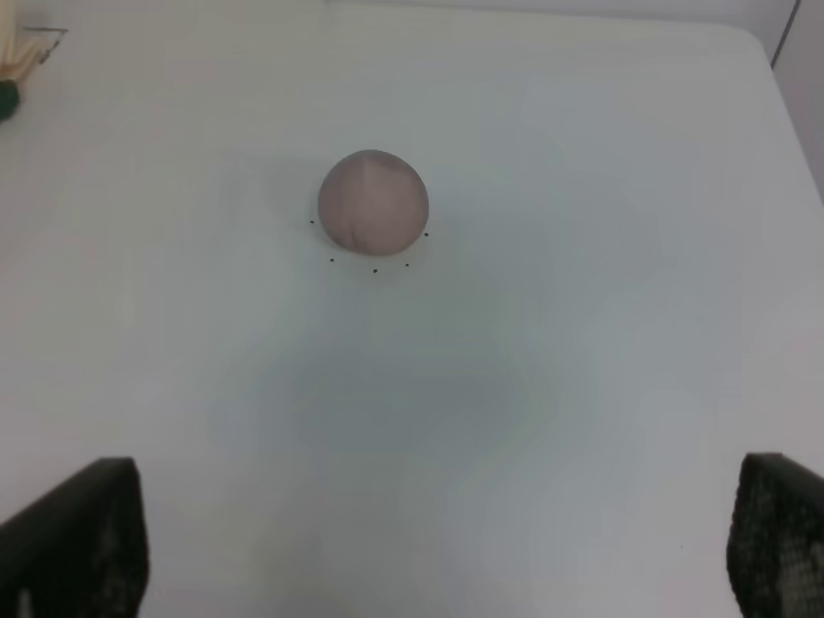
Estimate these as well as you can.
Looking at the picture, what's the actual width of the peach? A rough figure will do. Tell me briefly. 68 millimeters, roughly.
